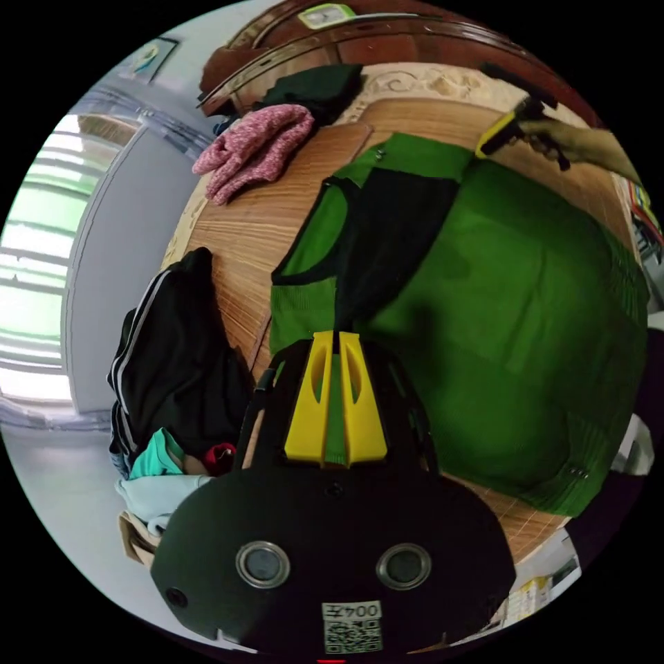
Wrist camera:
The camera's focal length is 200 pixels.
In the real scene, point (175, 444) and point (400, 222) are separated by 20.1 inches, point to point.
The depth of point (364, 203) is 10.8 inches.
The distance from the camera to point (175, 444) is 9.3 inches.
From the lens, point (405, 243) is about 9.6 inches away.
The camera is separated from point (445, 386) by 8.8 inches.
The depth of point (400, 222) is 9.8 inches.
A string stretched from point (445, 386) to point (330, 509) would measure 9.1 inches.
